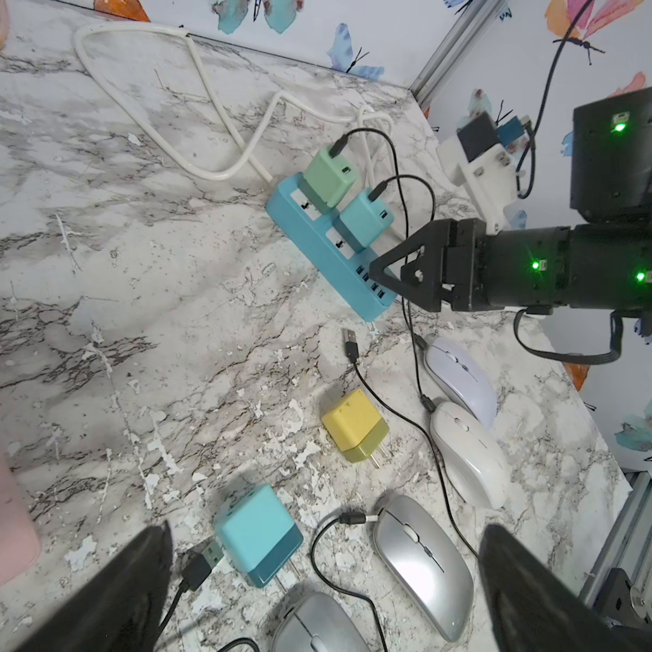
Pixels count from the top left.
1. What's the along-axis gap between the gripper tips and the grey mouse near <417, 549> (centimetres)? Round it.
approx. 13 centimetres
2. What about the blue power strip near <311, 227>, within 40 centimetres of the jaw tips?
yes
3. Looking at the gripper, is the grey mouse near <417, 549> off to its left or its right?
right
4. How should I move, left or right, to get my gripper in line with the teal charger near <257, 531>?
left
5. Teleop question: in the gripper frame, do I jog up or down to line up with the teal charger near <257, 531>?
down
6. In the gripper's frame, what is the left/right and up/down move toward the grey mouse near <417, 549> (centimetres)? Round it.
right 8 centimetres, down 19 centimetres
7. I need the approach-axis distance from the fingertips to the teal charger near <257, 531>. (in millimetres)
approx. 93 millimetres
